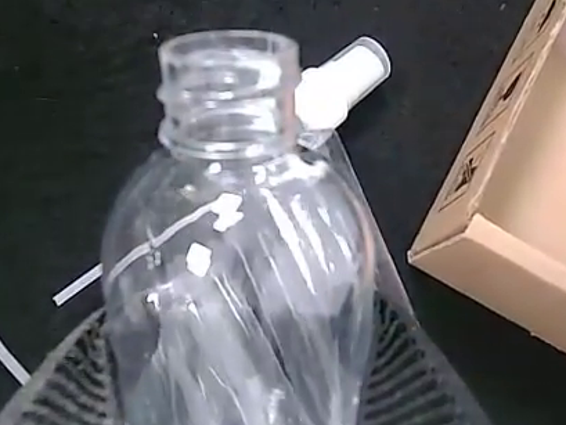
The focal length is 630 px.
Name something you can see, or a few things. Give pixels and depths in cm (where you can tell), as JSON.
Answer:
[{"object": "clear bottle", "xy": [238, 265]}, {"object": "cardboard box", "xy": [521, 248], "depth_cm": 15.8}]

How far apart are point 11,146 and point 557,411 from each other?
200 millimetres

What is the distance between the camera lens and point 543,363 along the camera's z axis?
0.684 ft

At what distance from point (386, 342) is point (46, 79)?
0.161m

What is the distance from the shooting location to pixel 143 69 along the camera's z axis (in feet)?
0.716

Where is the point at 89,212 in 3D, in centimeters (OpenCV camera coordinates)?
(-6.4, 0.0, 20.7)

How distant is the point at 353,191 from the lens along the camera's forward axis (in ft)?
0.708

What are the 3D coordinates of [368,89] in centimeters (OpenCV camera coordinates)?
(2.9, -4.2, 21.6)

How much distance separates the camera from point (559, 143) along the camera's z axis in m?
0.227

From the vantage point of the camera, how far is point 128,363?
4.17 inches

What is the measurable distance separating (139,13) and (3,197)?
0.079 meters

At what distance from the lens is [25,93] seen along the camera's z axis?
0.215 metres

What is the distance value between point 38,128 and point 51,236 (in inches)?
1.49

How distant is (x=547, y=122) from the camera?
0.229m

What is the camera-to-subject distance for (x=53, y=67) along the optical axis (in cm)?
21.8
